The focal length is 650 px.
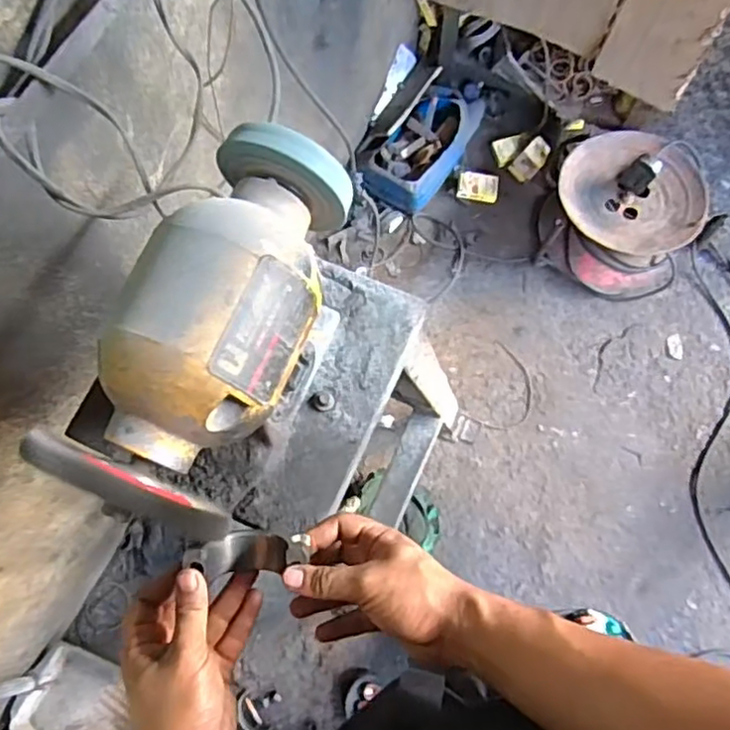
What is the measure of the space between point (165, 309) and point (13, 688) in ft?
3.689

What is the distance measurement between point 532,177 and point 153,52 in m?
0.980

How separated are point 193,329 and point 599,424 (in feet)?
3.727

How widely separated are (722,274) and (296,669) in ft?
4.016

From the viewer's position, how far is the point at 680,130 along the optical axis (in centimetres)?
154.3

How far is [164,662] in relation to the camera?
0.420m

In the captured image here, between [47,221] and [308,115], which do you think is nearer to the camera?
[47,221]

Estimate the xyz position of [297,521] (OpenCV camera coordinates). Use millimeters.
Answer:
(-59, 136, 555)

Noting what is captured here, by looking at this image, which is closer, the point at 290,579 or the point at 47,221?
the point at 290,579

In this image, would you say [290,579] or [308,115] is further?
[308,115]

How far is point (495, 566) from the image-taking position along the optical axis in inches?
51.33

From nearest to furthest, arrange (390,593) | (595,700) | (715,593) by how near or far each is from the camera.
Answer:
(595,700) < (390,593) < (715,593)

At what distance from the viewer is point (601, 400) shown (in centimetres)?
137.8

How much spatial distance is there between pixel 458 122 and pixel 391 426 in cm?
69.6

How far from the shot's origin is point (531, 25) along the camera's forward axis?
1264 millimetres

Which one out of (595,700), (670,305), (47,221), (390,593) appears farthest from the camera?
(670,305)

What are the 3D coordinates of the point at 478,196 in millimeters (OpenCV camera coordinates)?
(259, -386, 1506)

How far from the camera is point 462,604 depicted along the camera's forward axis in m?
0.411

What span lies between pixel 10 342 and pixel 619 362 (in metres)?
1.153

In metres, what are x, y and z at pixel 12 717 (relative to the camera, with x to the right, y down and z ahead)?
(-0.672, 0.672, 1.191)

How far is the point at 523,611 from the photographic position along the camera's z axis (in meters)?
0.398

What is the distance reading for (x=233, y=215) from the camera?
17.38 inches

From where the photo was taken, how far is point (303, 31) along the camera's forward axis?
3.483 ft
